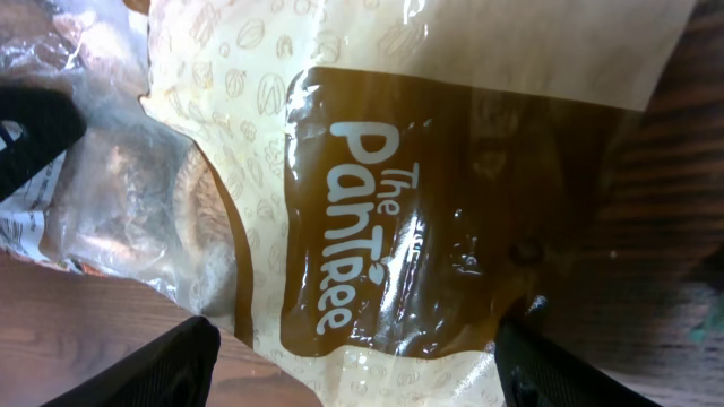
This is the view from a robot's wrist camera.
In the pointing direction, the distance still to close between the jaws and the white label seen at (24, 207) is 4.8 centimetres.
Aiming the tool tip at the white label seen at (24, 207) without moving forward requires 12.3 centimetres left and 1.4 centimetres up.
